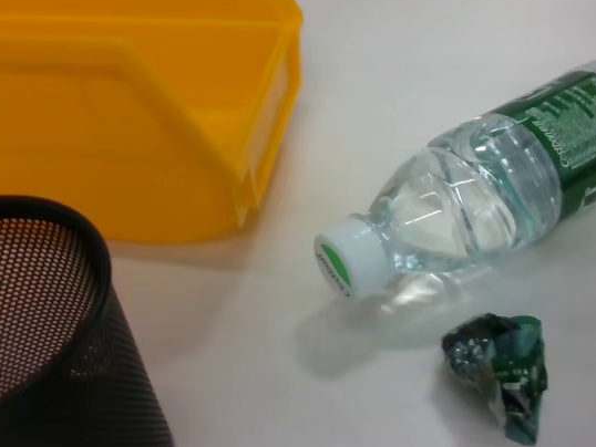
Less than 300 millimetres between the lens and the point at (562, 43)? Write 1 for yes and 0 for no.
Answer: 0
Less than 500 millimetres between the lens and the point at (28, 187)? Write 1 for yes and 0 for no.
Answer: 1
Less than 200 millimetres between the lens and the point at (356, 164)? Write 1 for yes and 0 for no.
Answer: 0
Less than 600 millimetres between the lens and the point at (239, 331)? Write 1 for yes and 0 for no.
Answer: 1
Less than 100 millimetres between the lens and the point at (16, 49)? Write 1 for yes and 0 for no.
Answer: 0
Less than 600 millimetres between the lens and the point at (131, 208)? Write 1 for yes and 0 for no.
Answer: 1
